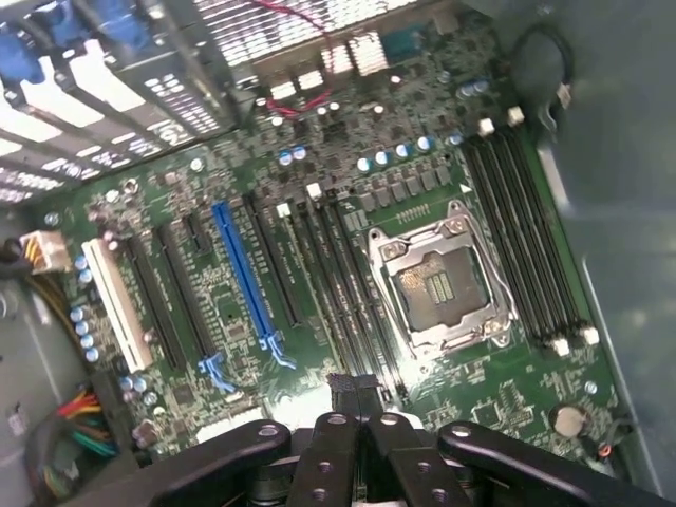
Tell me the distance from the viewpoint to the socket at x=438, y=279. Report lengths in centimeters. Leave out the unit.
27.1

Tell me the distance from the viewpoint to the spot at x=375, y=324. Report lengths in centimeters. Leave out the unit.
27.0

Tell me the distance from the viewpoint to the spot at x=281, y=260. Report lengths in centimeters. Leave out the unit.
26.7

Tell me the distance from the viewpoint to the spot at x=136, y=394. Report lengths in centimeters. Leave out the unit.
26.4

